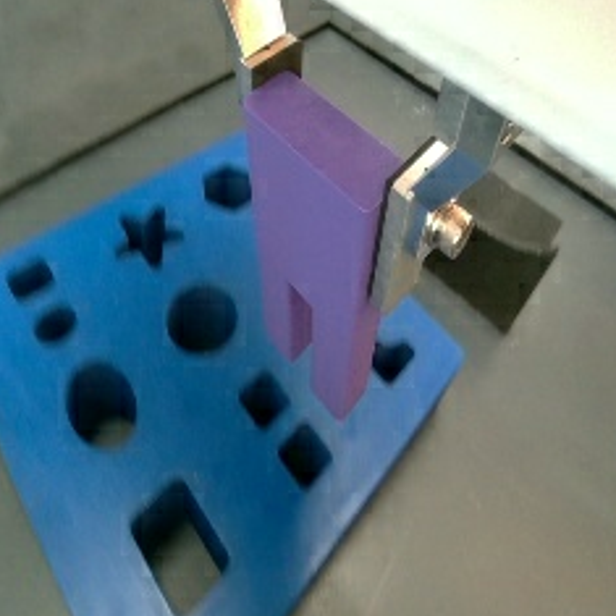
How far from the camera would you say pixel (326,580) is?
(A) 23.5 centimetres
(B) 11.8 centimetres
(A)
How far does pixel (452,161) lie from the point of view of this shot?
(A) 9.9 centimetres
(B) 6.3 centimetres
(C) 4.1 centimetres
(A)
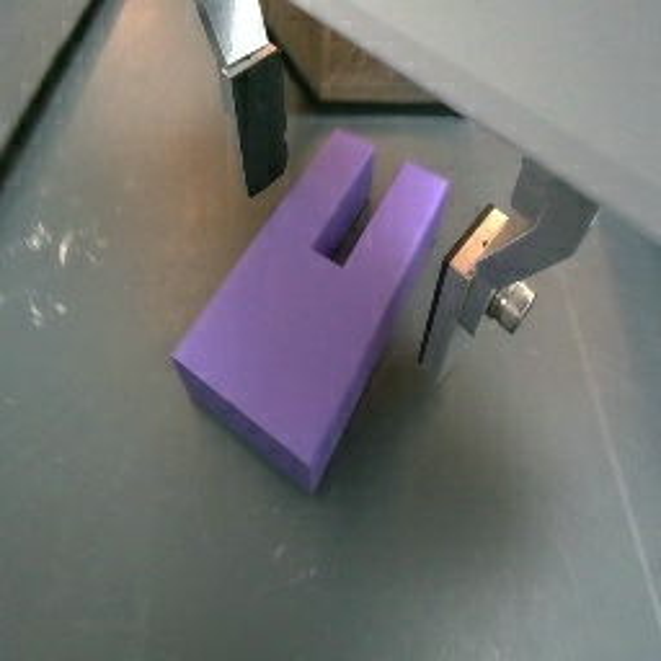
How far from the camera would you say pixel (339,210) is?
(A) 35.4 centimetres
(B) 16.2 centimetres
(B)
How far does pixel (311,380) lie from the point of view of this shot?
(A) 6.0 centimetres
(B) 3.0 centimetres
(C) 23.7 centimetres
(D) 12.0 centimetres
(D)
